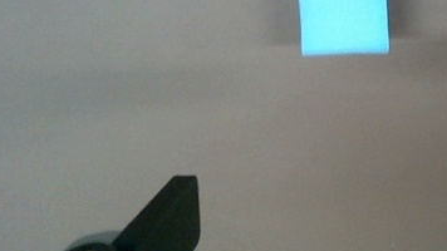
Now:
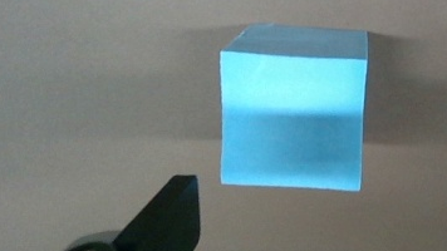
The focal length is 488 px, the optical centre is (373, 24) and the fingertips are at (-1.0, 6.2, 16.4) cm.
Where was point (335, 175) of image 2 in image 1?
[371, 42]
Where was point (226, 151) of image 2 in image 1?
[304, 32]
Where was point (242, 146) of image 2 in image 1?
[313, 29]
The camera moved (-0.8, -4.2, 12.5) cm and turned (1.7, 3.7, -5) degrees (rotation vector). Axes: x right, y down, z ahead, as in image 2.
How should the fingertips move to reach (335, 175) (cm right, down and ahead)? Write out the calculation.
Same point in image 1: (371, 42)
Lens distortion: small
With the camera's turn undone = (371, 42) rotated by (-1.7, -3.7, 5) degrees = (337, 55)
Disparity in y = 55 - 175 = -120 px
Pixels from centre = 55 - 24 = 31 px
Depth = (focal length · move down - pixels from centre · move ahead) / disparity = (488 · (-4.2) - 31 · 12.5) / (-120) = (-2049.6 - 387.5) / (-120) = -2437.1 / (-120) = 20.3 cm
Right of the camera = (x - centre x) · depth / focal length = (335 - 373) · 20.3 / 488 = -1.6 cm
Down from the camera = (y - centre y) · depth / focal length = (175 - 24) · 20.3 / 488 = 6.3 cm
Offset = (right, down, depth) - fingertips = (-1.6, 6.3, 20.3) - (-1.0, 6.2, 16.4) = (-0.6, 0.1, 3.9) cm
If I closed now, would that point be between the fingertips? no
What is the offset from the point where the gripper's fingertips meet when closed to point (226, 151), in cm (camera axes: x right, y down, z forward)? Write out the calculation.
Same point in image 1: (304, 32)
Lens distortion: small
With the camera's turn undone = (304, 32) rotated by (-1.7, -3.7, 5) degrees = (270, 39)
Disparity in y = 39 - 151 = -112 px
Pixels from centre = 39 - 24 = 15 px
Depth = (focal length · move down - pixels from centre · move ahead) / disparity = (488 · (-4.2) - 15 · 12.5) / (-112) = (-2049.6 - 187.5) / (-112) = -2237.1 / (-112) = 20.0 cm
Right of the camera = (x - centre x) · depth / focal length = (226 - 373) · 20.0 / 488 = -6.0 cm
Down from the camera = (y - centre y) · depth / focal length = (151 - 24) · 20.0 / 488 = 5.2 cm
Offset = (right, down, depth) - fingertips = (-6.0, 5.2, 20.0) - (-1.0, 6.2, 16.4) = (-5.0, -1.0, 3.6) cm
If I closed now, would that point be between the fingertips? no
